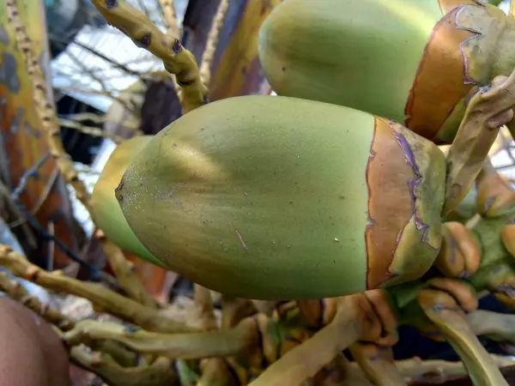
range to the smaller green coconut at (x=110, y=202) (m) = 0.60
